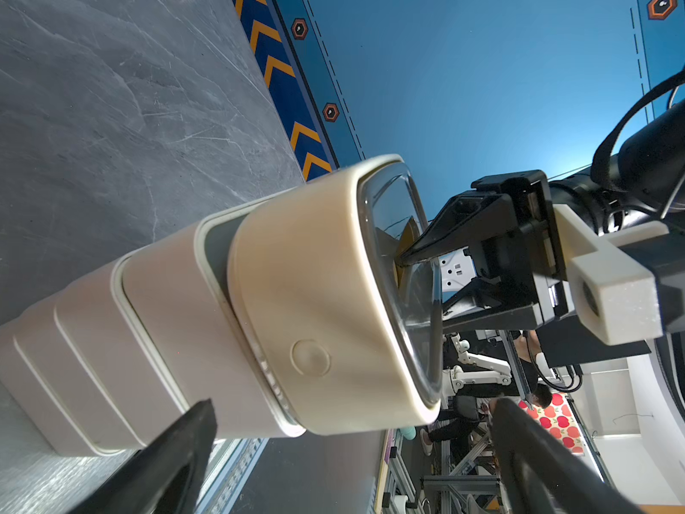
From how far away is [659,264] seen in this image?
0.375 ft

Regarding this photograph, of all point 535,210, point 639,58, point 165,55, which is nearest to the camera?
point 535,210

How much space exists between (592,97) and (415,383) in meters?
0.770

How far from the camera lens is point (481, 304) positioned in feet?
0.758

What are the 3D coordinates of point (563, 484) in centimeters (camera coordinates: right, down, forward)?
(5.3, 5.1, 6.7)

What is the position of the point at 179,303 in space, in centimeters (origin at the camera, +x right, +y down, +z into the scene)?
(-8.1, 2.2, 14.9)

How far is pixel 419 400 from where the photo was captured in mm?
113

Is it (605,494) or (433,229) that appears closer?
(605,494)

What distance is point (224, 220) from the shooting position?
0.498 feet

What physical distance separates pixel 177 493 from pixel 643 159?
281mm

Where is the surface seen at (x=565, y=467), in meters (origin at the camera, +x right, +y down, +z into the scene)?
(0.054, 0.047, 0.067)

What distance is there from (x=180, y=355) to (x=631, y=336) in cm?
21.8

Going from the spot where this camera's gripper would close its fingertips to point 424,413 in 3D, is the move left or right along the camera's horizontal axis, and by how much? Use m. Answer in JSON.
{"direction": "right", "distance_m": 0.028}

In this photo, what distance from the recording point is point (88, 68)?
0.351 m

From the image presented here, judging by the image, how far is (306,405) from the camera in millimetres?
130

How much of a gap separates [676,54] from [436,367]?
0.798 meters

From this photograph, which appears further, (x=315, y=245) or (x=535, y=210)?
(x=535, y=210)

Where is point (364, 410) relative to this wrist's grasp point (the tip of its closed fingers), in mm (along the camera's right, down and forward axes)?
(5, 11, 26)

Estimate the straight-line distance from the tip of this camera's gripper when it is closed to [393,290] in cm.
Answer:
4.4

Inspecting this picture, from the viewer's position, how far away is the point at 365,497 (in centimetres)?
63.7

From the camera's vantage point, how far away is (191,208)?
0.429 metres

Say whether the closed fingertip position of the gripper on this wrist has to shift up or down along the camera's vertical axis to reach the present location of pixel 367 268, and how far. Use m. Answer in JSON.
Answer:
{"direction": "up", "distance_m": 0.045}

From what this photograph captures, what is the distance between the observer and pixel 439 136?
69.2 centimetres

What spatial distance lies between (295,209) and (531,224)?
0.535ft

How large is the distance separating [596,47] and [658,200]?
0.594 meters

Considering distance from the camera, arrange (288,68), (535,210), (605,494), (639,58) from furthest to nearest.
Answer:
(288,68)
(639,58)
(535,210)
(605,494)

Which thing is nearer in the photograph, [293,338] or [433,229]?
[293,338]
